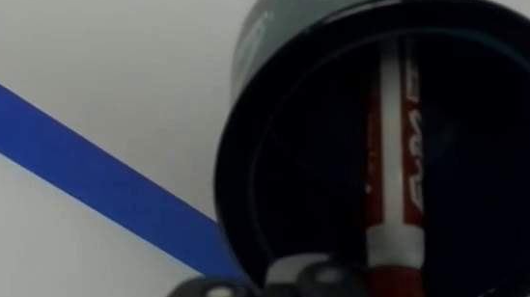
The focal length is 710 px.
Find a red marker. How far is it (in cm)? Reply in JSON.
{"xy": [395, 120], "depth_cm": 20.7}
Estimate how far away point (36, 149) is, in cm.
26.6
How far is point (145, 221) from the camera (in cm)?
28.5
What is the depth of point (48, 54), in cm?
25.1
